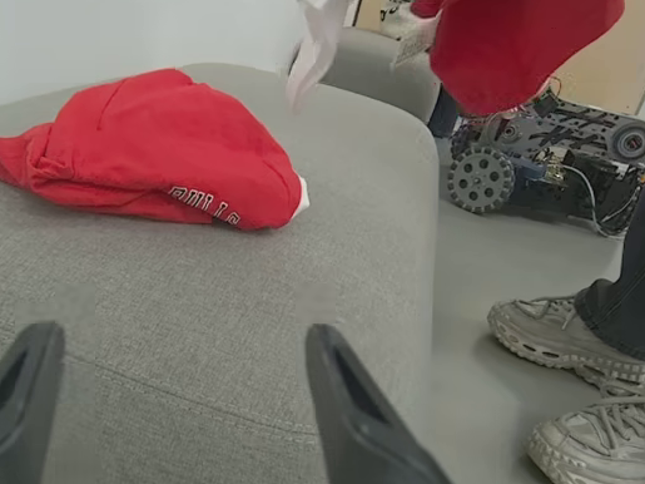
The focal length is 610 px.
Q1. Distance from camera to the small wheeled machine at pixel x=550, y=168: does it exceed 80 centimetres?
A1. yes

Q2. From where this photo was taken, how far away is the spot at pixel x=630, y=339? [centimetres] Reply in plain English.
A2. From the viewpoint of this photo, the spot at pixel x=630, y=339 is 108.9 centimetres away.

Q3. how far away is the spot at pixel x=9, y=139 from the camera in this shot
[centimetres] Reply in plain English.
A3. From the viewpoint of this photo, the spot at pixel x=9, y=139 is 42.8 centimetres away.

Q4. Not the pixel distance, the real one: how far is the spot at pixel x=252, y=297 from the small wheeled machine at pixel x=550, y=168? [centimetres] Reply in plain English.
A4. From the spot at pixel x=252, y=297 to the small wheeled machine at pixel x=550, y=168 it is 167.3 centimetres.

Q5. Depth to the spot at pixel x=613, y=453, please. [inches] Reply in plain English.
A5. Looking through the camera, the spot at pixel x=613, y=453 is about 33.6 inches away.

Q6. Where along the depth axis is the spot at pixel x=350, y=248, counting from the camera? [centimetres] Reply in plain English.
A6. Measured from the camera, the spot at pixel x=350, y=248 is 51.1 centimetres away.

